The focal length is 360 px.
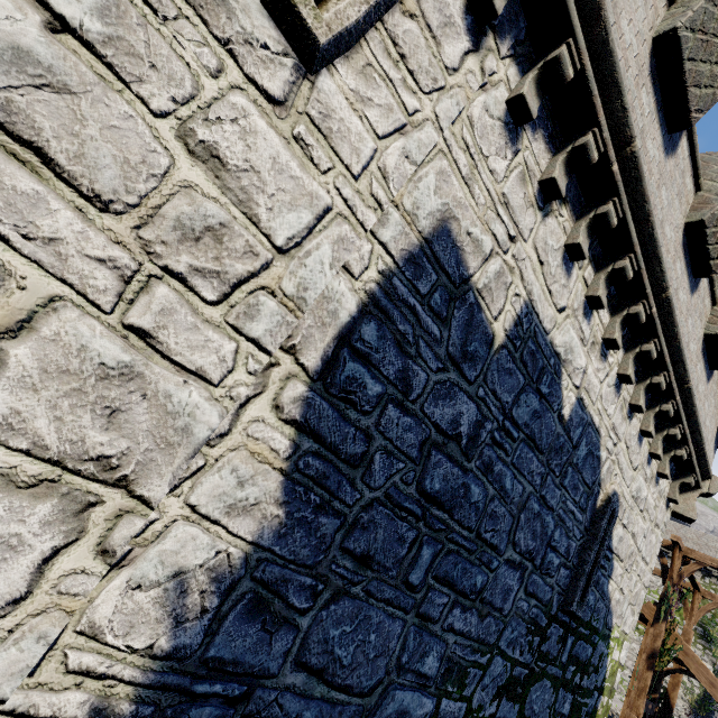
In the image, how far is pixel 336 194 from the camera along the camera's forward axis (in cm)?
273

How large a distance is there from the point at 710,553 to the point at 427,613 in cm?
4385

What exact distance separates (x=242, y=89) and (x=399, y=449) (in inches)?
120

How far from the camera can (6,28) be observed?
165 centimetres

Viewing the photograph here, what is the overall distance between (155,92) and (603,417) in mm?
7348

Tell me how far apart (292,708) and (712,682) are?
55.9 ft

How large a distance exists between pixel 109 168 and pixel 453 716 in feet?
21.5

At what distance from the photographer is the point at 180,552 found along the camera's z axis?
2363 millimetres

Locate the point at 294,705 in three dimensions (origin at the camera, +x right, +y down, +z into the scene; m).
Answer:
(-0.55, 2.92, 3.03)

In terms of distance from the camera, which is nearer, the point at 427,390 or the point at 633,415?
the point at 427,390

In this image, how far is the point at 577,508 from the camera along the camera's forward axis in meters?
6.04

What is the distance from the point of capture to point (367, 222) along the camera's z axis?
292cm

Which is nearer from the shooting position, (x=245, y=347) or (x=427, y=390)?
(x=245, y=347)

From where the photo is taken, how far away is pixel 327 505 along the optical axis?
302cm

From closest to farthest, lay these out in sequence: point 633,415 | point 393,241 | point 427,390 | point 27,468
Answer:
point 27,468 < point 393,241 < point 427,390 < point 633,415

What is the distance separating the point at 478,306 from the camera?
12.9 feet

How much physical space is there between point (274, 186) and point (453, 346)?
2.30 m

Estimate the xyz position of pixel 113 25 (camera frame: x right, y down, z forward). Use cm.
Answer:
(-128, -174, 187)

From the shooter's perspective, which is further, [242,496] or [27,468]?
[242,496]

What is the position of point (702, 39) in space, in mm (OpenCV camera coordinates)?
(4452, -4133, 4648)

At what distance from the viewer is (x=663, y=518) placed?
931 centimetres

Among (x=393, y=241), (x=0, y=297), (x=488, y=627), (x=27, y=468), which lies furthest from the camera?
(x=488, y=627)

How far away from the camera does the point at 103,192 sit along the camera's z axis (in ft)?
6.28
